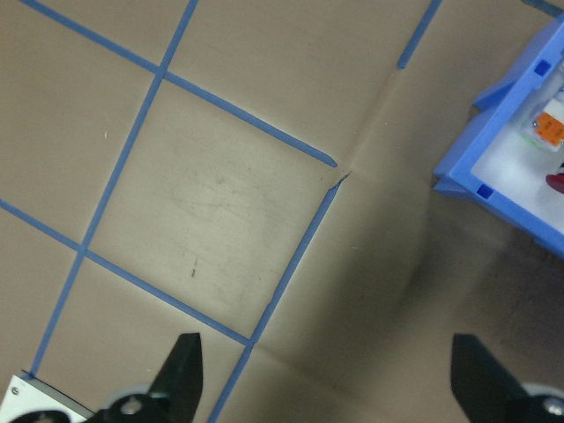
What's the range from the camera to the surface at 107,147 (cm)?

Around 49.3 centimeters

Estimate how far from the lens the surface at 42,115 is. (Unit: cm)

Around 50.2 centimeters

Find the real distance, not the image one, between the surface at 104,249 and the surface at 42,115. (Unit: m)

Around 0.182 meters

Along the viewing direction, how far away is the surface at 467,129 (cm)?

Around 42.1 centimeters

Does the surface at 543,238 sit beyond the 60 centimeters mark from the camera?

Nope

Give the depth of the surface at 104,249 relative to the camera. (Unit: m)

Around 0.506 meters

